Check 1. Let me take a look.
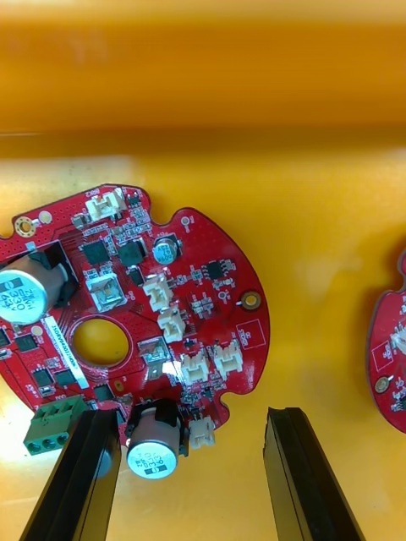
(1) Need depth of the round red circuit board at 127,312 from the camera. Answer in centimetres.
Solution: 10.3
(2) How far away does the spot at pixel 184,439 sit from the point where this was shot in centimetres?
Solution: 11.4
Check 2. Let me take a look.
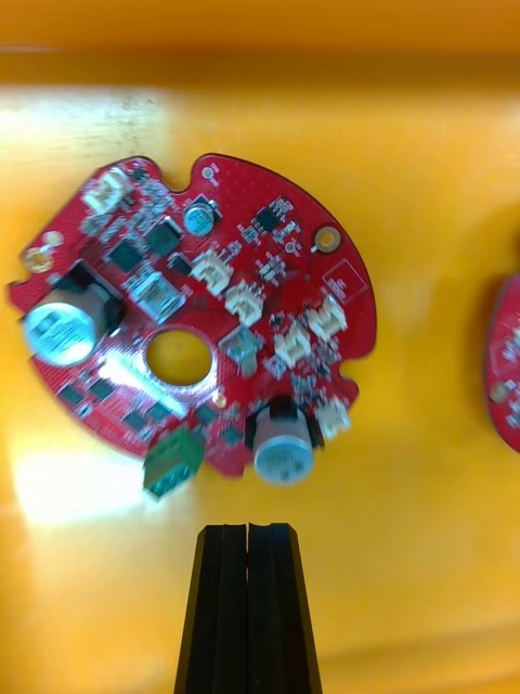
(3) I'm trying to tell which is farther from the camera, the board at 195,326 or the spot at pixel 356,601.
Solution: spot at pixel 356,601
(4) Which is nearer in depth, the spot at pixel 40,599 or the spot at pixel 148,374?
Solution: spot at pixel 148,374
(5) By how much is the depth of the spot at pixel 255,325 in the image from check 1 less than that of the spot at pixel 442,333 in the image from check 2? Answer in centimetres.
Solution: 2.4
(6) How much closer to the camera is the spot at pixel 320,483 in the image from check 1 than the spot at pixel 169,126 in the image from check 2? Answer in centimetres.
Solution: 2.8
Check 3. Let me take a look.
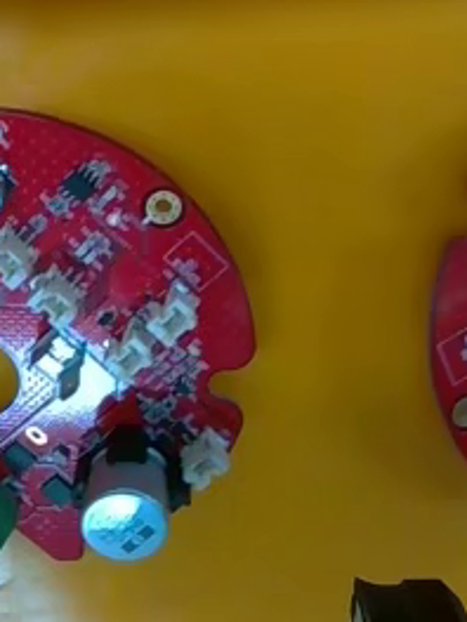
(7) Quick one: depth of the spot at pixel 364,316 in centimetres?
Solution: 19.1
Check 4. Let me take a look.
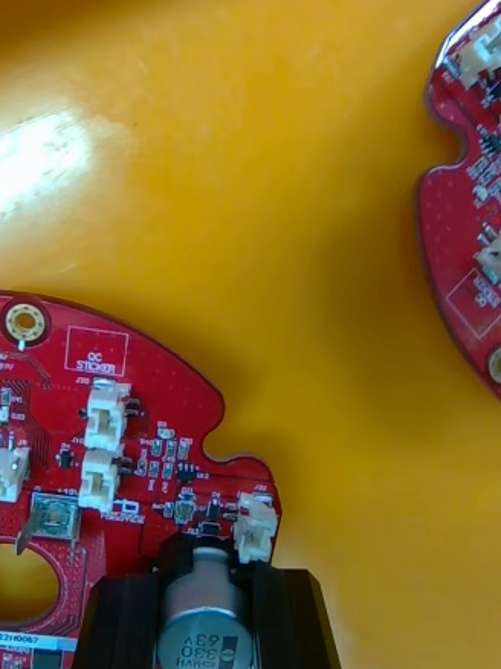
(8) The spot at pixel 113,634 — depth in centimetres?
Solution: 8.6
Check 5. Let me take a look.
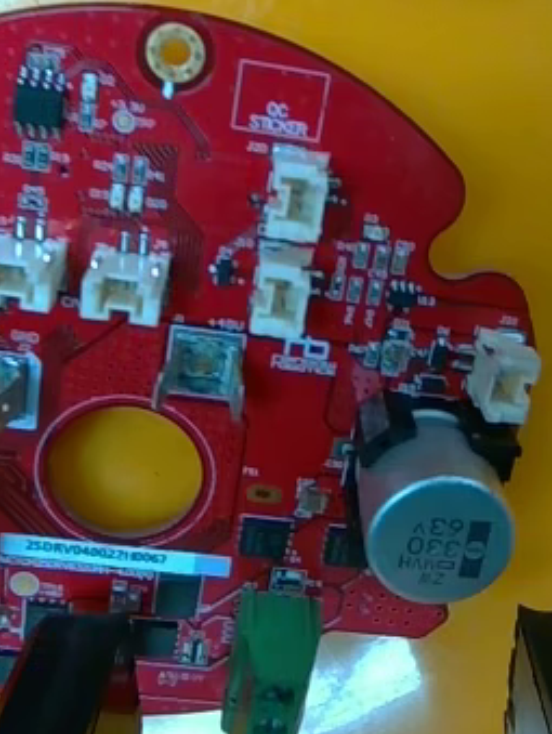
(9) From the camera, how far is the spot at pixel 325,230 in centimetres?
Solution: 9.3
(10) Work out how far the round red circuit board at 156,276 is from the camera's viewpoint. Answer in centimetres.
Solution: 9.3
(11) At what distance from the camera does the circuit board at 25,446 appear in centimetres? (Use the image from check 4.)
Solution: 9.9
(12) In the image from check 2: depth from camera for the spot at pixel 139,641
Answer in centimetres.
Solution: 16.5
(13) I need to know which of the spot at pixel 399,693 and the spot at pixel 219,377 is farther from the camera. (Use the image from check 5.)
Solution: spot at pixel 399,693
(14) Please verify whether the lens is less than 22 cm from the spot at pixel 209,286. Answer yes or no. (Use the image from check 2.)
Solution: yes
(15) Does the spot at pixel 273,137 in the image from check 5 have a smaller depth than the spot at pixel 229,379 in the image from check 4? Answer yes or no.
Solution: yes
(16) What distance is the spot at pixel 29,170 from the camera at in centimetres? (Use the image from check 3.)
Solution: 15.6
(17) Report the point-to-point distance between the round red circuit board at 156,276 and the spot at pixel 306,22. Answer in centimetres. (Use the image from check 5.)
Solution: 3.5
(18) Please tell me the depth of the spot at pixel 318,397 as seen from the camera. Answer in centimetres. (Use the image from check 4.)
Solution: 11.5
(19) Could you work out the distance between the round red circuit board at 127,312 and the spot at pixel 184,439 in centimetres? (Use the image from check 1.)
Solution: 5.0
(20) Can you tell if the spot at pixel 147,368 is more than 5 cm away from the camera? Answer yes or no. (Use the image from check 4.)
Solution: yes
